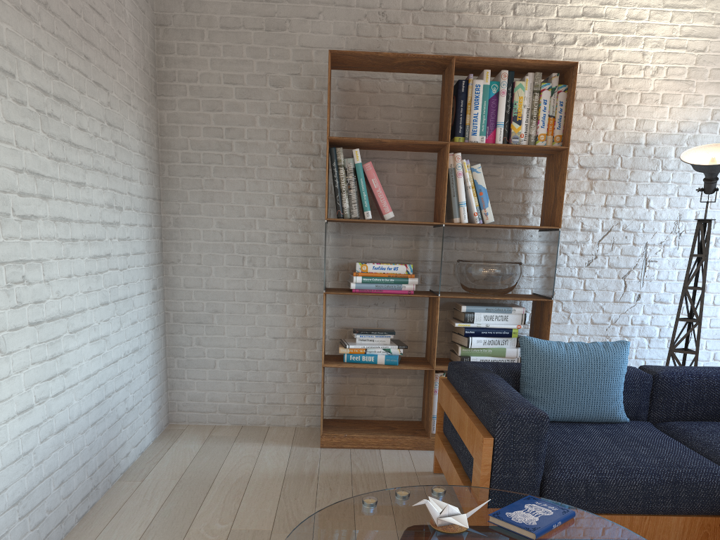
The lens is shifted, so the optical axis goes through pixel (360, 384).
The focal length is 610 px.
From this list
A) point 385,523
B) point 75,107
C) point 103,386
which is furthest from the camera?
point 103,386

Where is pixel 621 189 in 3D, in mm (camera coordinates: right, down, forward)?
(1621, -1205, 3793)

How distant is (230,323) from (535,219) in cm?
202

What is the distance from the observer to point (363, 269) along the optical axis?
3.52 m

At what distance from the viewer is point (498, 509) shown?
193 cm

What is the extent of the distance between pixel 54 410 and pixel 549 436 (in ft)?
6.67

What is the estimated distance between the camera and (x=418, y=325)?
3.95 m

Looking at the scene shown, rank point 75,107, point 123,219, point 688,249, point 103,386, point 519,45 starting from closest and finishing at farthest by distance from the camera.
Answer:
point 75,107 < point 103,386 < point 123,219 < point 519,45 < point 688,249

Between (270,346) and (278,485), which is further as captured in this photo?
(270,346)

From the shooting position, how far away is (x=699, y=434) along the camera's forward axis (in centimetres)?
281

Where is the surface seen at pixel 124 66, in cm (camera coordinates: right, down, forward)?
(-117, -158, 304)

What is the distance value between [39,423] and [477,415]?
5.49 ft

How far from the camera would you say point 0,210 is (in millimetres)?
1961

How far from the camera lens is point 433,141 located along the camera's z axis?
330 cm

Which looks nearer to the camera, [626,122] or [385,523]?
[385,523]

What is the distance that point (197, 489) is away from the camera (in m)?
3.02

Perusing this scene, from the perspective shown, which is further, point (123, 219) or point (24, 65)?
point (123, 219)

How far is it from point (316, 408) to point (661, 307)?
92.2 inches

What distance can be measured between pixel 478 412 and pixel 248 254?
2016 millimetres

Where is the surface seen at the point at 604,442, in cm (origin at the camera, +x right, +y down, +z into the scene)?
(104, 25, 261)

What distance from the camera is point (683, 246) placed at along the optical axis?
388 cm

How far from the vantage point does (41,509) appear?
229 centimetres

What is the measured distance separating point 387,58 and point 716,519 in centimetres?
272
